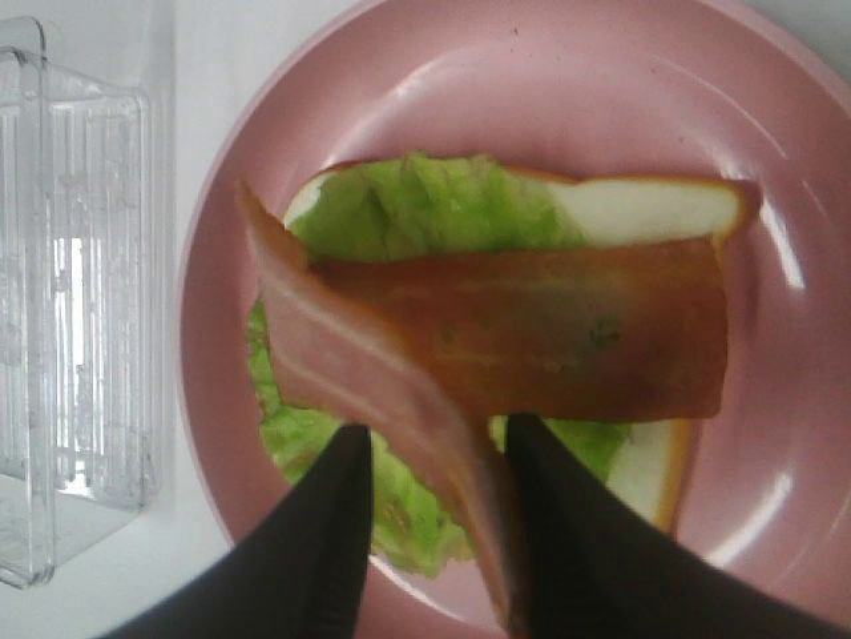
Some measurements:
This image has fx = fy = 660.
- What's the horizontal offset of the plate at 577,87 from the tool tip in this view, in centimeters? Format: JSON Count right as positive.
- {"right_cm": 4.2}
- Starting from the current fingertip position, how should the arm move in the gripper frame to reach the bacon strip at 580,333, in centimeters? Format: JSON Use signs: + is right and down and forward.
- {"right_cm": 3.7, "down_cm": -0.8, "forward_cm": 4.2}
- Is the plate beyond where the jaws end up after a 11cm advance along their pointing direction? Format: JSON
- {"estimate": false}
